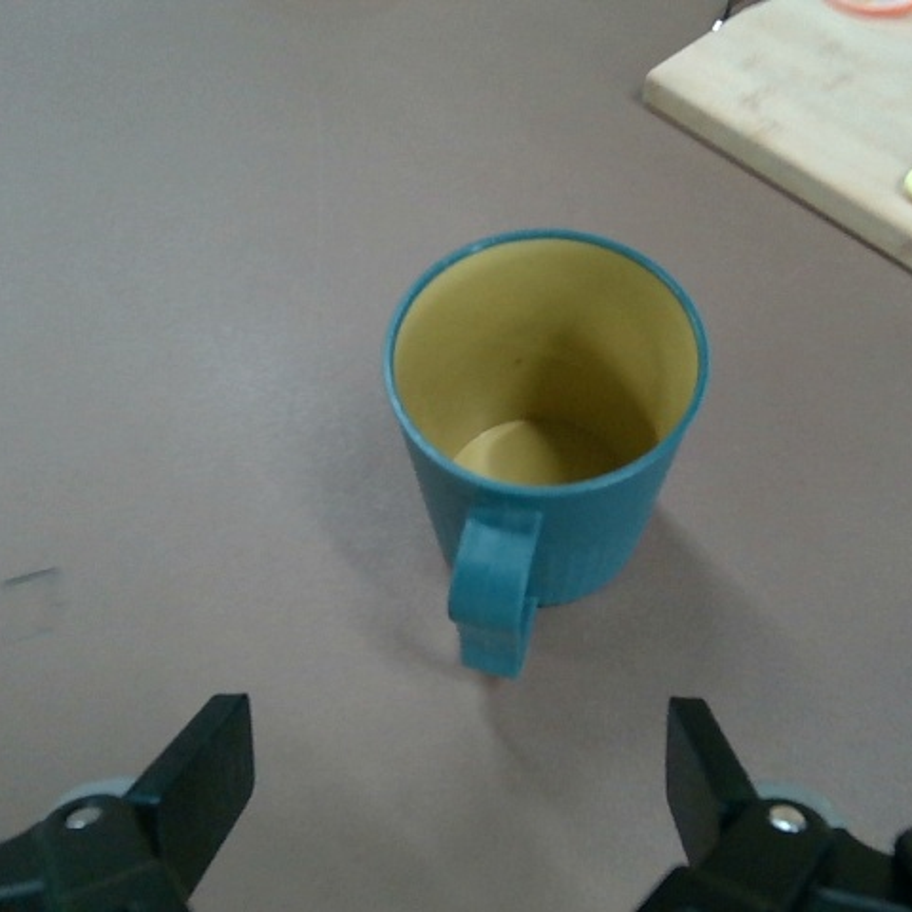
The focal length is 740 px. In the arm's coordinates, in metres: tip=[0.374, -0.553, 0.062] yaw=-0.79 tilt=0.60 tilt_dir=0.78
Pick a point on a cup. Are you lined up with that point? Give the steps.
Cup: at (548, 360)
Spot straight below the gripper: (475, 779)
Gap right in the image ≈ 0.027 m
Gap up in the image ≈ 0.124 m
Image right, in the arm's axes = (cos(yaw), sin(yaw)) = (cos(-0.79), sin(-0.79)) = (0.704, -0.710)
Image up, in the arm's axes = (-sin(yaw), cos(yaw)) = (0.710, 0.704)
Move = gap right * image right + gap up * image up = 0.027 * (0.704, -0.710) + 0.124 * (0.710, 0.704) = (0.107, 0.068) m
Target = tip + move = (0.374, -0.553) + (0.107, 0.068) = (0.481, -0.485) m
Length of the move = sqrt(0.107^2 + 0.068^2) = 0.127 m
Lined up (within 0.02 m)? 0.127 >= 0.02, so no
